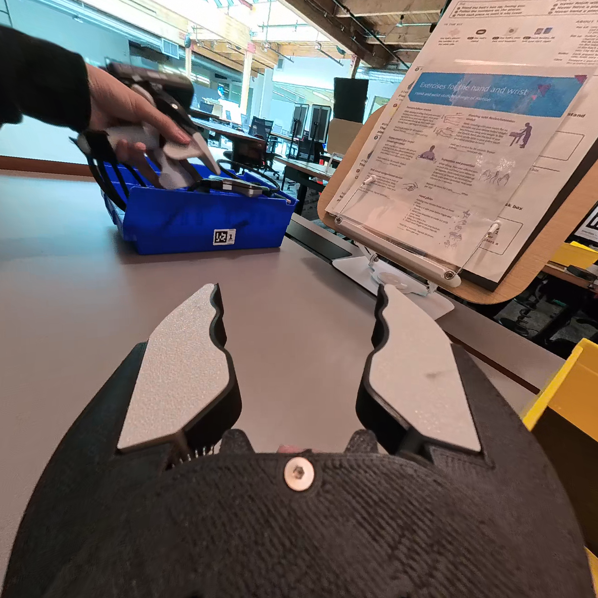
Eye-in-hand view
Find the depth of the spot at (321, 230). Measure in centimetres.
72.3cm.
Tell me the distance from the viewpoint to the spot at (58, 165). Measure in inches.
About 22.2in.
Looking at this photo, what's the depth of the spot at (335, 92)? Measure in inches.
Somewhere near 69.1in.
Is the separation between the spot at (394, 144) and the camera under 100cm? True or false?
true
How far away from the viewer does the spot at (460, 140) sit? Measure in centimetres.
About 36.8cm.
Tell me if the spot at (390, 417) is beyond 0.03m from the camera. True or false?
true
